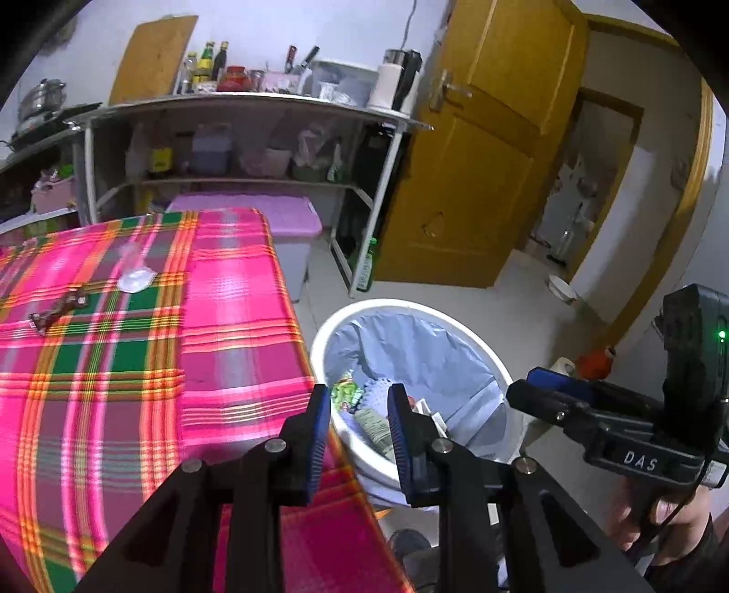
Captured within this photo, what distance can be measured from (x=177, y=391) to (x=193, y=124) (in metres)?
1.12

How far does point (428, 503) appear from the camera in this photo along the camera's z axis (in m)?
0.06

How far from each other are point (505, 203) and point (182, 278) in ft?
4.61

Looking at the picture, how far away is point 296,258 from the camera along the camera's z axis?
87.6cm

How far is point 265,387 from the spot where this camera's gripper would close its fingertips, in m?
0.09

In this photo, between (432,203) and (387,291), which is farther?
(387,291)

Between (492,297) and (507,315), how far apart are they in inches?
5.94

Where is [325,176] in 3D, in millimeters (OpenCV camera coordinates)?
(-147, -578, 1029)

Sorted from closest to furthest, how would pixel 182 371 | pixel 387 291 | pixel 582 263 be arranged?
pixel 182 371
pixel 387 291
pixel 582 263

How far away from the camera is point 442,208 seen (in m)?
1.11

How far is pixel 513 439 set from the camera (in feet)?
0.78

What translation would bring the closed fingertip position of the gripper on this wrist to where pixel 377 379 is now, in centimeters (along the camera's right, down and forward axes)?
(2.4, 5.3, 26.8)

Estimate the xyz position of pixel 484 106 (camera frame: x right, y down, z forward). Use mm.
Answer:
(489, -848, 798)

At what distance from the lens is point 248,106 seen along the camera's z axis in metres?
0.83

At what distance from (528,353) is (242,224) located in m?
1.34

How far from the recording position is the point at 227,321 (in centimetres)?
22.8

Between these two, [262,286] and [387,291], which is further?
[387,291]

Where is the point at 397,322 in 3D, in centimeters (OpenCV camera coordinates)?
(4.8, 0.5, 36.7)

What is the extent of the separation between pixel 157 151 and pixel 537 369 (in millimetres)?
1239

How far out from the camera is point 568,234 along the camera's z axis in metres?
2.73

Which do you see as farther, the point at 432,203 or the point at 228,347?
the point at 432,203

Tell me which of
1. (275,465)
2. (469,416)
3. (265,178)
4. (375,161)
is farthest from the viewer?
(375,161)

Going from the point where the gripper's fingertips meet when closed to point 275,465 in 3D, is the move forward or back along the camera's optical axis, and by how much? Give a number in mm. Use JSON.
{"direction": "back", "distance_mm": 61}

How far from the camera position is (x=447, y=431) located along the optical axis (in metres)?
0.33

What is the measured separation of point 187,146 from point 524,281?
7.356 feet

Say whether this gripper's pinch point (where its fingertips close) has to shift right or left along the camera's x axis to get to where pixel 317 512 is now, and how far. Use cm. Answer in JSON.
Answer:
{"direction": "left", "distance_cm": 2.6}

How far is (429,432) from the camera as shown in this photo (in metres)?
0.09
